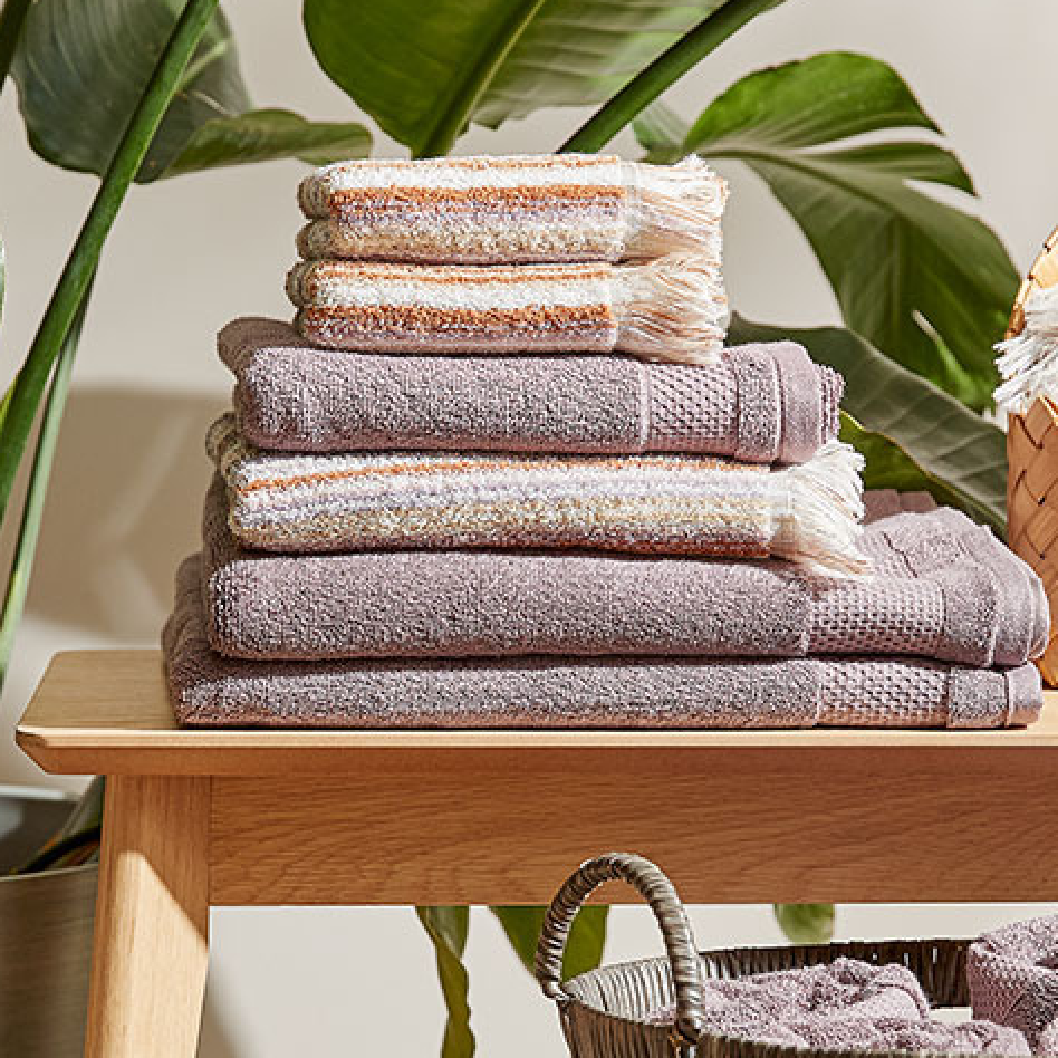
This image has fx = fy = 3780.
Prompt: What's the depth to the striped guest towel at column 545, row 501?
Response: 5.6 ft

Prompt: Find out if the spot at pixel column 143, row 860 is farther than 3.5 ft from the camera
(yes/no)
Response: yes

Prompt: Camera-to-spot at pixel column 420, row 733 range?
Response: 5.5 ft

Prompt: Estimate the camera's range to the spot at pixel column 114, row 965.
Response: 5.6 ft

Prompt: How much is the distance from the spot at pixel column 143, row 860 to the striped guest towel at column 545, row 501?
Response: 0.8 ft

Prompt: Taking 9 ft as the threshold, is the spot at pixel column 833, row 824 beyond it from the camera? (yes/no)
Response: no

